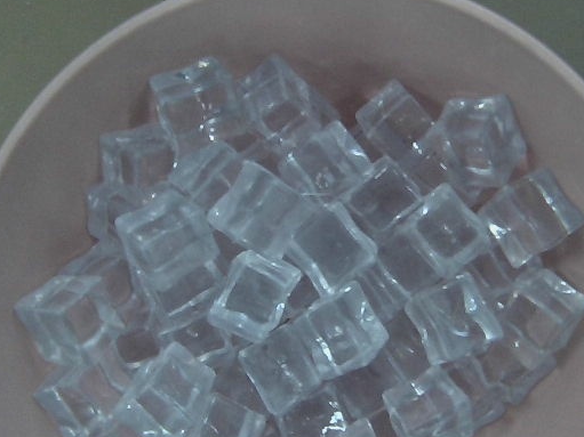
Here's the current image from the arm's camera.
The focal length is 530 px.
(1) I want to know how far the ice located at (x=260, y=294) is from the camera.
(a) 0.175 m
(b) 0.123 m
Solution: (a)
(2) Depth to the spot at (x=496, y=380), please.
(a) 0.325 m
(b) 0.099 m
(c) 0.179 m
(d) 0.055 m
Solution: (c)
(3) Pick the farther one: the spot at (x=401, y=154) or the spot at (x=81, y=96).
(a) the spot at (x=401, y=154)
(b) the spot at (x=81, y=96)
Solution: (a)
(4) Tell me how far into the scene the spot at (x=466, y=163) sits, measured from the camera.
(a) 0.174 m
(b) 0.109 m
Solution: (a)
